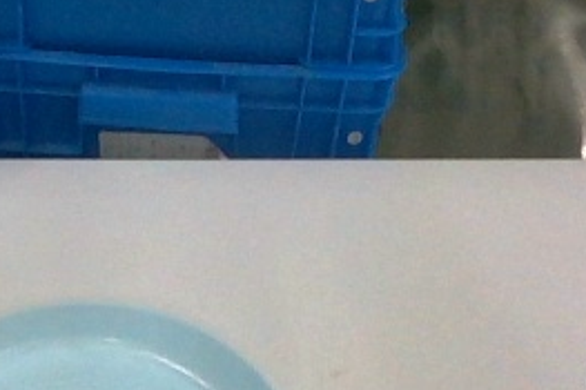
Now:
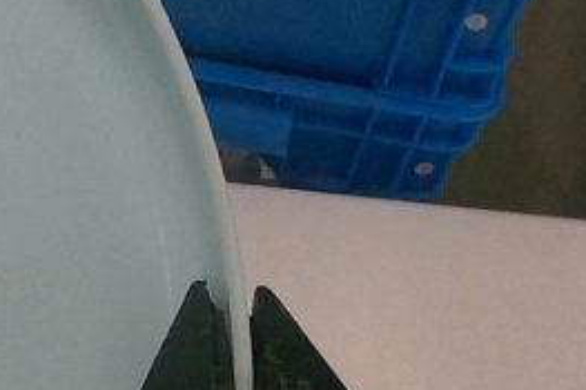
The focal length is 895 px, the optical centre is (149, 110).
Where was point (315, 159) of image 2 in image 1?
[262, 139]
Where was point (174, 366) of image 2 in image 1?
on the gripper
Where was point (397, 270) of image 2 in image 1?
[341, 202]
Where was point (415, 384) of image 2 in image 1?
[368, 276]
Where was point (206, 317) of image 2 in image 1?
on the gripper
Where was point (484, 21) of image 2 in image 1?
out of view
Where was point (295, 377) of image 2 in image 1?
on the gripper
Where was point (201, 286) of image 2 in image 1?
on the gripper
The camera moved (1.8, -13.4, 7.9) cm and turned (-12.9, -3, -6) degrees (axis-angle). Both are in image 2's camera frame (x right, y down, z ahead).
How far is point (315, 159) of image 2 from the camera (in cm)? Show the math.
In image 1: (262, 139)
Lens distortion: small
With the camera's turn undone = (262, 139) rotated by (12.9, 3, 6) degrees = (319, -50)
Parallax in y = -50 - 159 = -209 px
Pixels from centre = -50 - 110 = -160 px
Depth = (focal length * move down - pixels from centre * move ahead) / parallax = (895 * (-13.4) - (-160) * 7.9) / (-209) = (-11993 - (-1264)) / (-209) = -10729 / (-209) = 51.3 cm
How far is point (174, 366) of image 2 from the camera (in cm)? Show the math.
In image 1: it moves with the camera, so can't triangulate
Depth ≈ 8.2 cm
